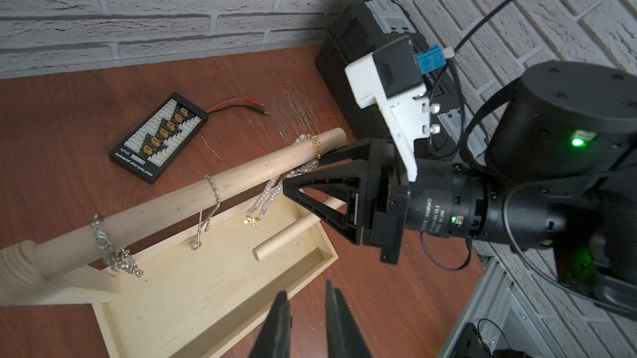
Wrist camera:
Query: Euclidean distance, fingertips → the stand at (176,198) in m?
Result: 0.107 metres
